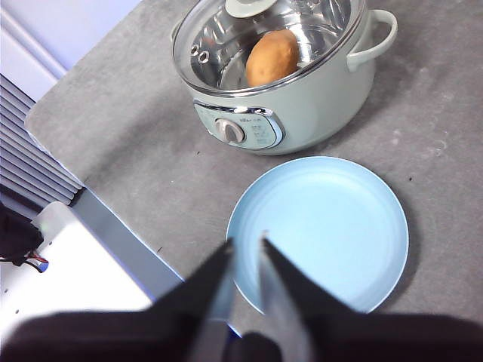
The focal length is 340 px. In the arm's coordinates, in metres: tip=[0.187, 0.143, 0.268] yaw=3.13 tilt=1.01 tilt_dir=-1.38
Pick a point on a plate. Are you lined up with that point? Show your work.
Plate: pixel (329, 214)
Spot straight below the gripper: (321, 349)
Error right in the picture ~ 0.026 m
Error up in the picture ~ 0.140 m
Picture right, in the arm's axes = (cos(yaw), sin(yaw)) = (cos(3.13), sin(3.13)) = (-1.000, 0.012)
Picture up, in the arm's axes = (-sin(yaw), cos(yaw)) = (-0.012, -1.000)
Move = error right * picture right + error up * picture up = 0.026 * (-1.000, 0.012) + 0.140 * (-0.012, -1.000) = (-0.028, -0.140) m
New position = tip + move = (0.187, 0.143) + (-0.028, -0.140) = (0.159, 0.003) m
Distance to move = sqrt((-0.028)**2 + (-0.140)**2) = 0.143 m
Lined up (within 0.02 m)? 0.143 >= 0.02, so no
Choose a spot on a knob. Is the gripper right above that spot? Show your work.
Knob: pixel (230, 132)
Spot straight below the gripper: (321, 349)
Error right in the picture ~ -0.072 m
Error up in the picture ~ 0.222 m
Picture right, in the arm's axes = (cos(yaw), sin(yaw)) = (cos(3.13), sin(3.13)) = (-1.000, 0.012)
Picture up, in the arm's axes = (-sin(yaw), cos(yaw)) = (-0.012, -1.000)
Move = error right * picture right + error up * picture up = -0.072 * (-1.000, 0.012) + 0.222 * (-0.012, -1.000) = (0.069, -0.223) m
New position = tip + move = (0.187, 0.143) + (0.069, -0.223) = (0.256, -0.080) m
Distance to move = sqrt(0.069**2 + (-0.223)**2) = 0.233 m
Lined up (within 0.02 m)? 0.233 >= 0.02, so no
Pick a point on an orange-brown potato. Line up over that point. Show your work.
Orange-brown potato: pixel (272, 60)
Spot straight below the gripper: (321, 349)
Error right in the picture ~ -0.013 m
Error up in the picture ~ 0.312 m
Picture right, in the arm's axes = (cos(yaw), sin(yaw)) = (cos(3.13), sin(3.13)) = (-1.000, 0.012)
Picture up, in the arm's axes = (-sin(yaw), cos(yaw)) = (-0.012, -1.000)
Move = error right * picture right + error up * picture up = -0.013 * (-1.000, 0.012) + 0.312 * (-0.012, -1.000) = (0.009, -0.312) m
New position = tip + move = (0.187, 0.143) + (0.009, -0.312) = (0.196, -0.169) m
Distance to move = sqrt(0.009**2 + (-0.312)**2) = 0.312 m
Lined up to begin with (within 0.02 m)? 0.312 >= 0.02, so no
